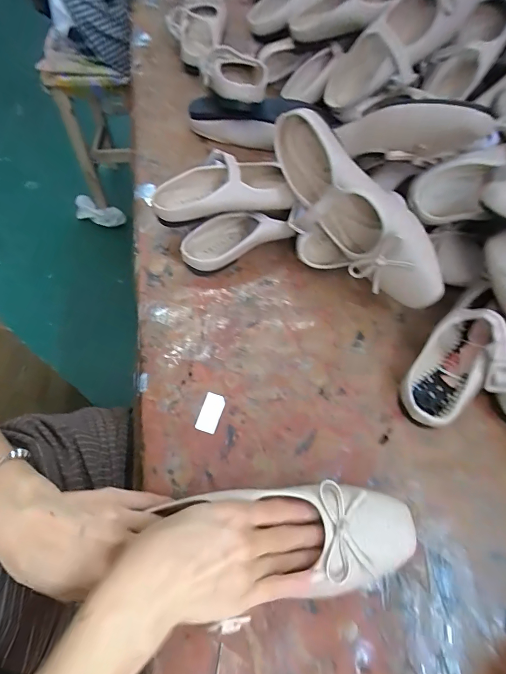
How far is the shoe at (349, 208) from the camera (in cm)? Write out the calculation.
Edge pixels: (274, 127), (443, 295)
Actual size across the line of sight ≈ 25.4 cm
Size in pixels = √((443 - 274)² + (295 - 127)²) = 238 px
Focal length ≈ 380 px
Distance = focal length × actual size / size in pixels = 380 × 25.4 / 238 = 40.6 cm
